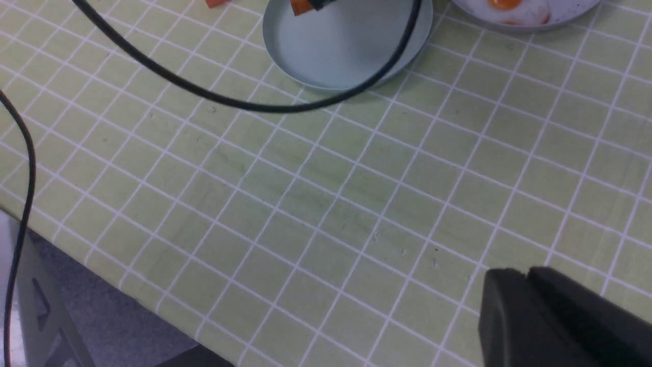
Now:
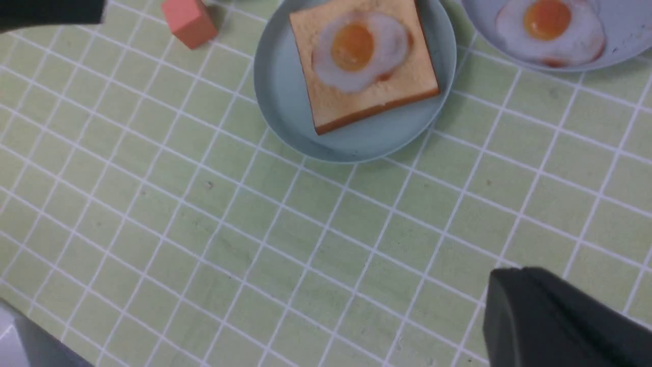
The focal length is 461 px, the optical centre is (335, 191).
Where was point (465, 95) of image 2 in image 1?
[439, 47]
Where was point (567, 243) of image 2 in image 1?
[520, 157]
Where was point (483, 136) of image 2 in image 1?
[452, 77]
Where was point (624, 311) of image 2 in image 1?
[567, 208]
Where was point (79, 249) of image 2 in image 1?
[82, 161]
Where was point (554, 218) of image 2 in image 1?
[509, 138]
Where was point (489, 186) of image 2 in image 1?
[457, 114]
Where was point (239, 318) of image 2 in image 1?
[230, 218]
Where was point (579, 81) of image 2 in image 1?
[530, 40]
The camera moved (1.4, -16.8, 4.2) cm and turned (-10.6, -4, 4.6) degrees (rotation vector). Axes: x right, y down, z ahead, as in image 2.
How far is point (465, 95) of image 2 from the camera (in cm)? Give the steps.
Same point in image 1: (439, 47)
Lens distortion: small
Without the rotation = (439, 47) rotated by (10.6, 4, -4.6) degrees = (467, -68)
Shift in y = -68 - 95 = -163 px
Pixels from centre = -68 - 191 = -259 px
Depth = (focal length * move down - pixels from centre * move ahead) / shift = (461 * (-16.8) - (-259) * 4.2) / (-163) = (-7744.8 - (-1087.8)) / (-163) = -6657 / (-163) = 40.8 cm
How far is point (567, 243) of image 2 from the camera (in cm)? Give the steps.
Same point in image 1: (520, 157)
Lens distortion: small
Without the rotation = (520, 157) rotated by (10.6, 4, -4.6) degrees = (559, 49)
Shift in y = 49 - 243 = -194 px
Pixels from centre = 49 - 191 = -142 px
Depth = (focal length * move down - pixels from centre * move ahead) / shift = (461 * (-16.8) - (-142) * 4.2) / (-194) = (-7744.8 - (-596.4)) / (-194) = -7148.4 / (-194) = 36.8 cm
